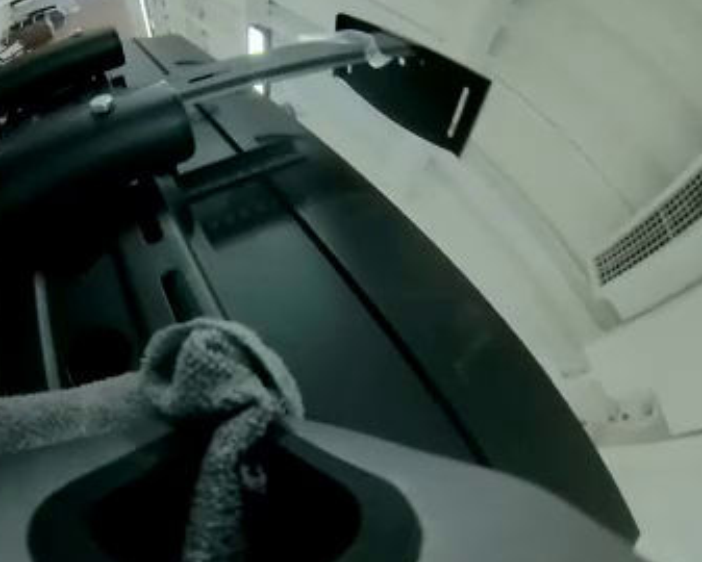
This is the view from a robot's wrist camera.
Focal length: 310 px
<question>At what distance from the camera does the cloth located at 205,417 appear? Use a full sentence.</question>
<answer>The distance between the camera and the cloth located at 205,417 comes out to 8.7cm.</answer>
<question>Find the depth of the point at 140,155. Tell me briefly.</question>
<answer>Measured from the camera, the point at 140,155 is 13.2cm away.</answer>
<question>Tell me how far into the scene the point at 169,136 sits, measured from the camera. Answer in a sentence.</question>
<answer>From where the picture was taken, the point at 169,136 is about 13.8cm away.</answer>
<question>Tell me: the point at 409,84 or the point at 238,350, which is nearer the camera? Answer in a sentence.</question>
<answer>Weighing the point at 409,84 against the point at 238,350 for camera distance, the nearer is the point at 238,350.</answer>
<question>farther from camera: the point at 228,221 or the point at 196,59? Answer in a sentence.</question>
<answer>For the point at 228,221 versus the point at 196,59, the deeper object is the point at 196,59.</answer>
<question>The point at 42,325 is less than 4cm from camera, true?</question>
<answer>No.</answer>
